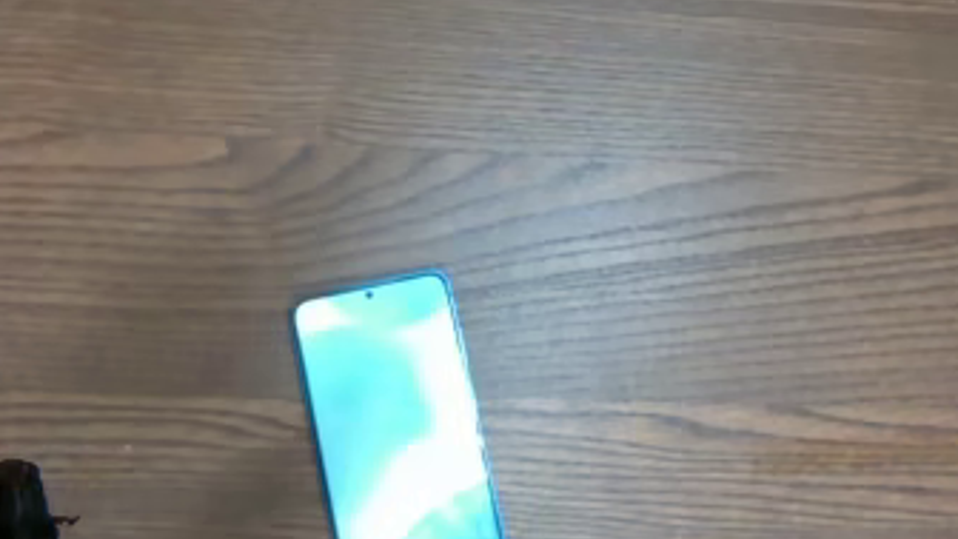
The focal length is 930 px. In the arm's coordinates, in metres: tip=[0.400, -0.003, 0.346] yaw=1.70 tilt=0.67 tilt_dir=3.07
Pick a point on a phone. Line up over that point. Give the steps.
Phone: at (380, 355)
Going straight down, the gripper lands at: (383, 398)
Gap right in the picture ≈ -0.002 m
Gap up in the picture ≈ 0.019 m
Picture right, in the arm's axes = (cos(yaw), sin(yaw)) = (cos(1.70), sin(1.70)) = (-0.129, 0.992)
Picture up, in the arm's axes = (-sin(yaw), cos(yaw)) = (-0.992, -0.129)
Move = gap right * picture right + gap up * picture up = -0.002 * (-0.129, 0.992) + 0.019 * (-0.992, -0.129) = (-0.019, -0.004) m
New position = tip + move = (0.400, -0.003) + (-0.019, -0.004) = (0.381, -0.007) m
Distance to move = sqrt((-0.019)^2 + (-0.004)^2) = 0.019 m
Lined up before moving (within 0.02 m)? 0.019 < 0.02, so yes
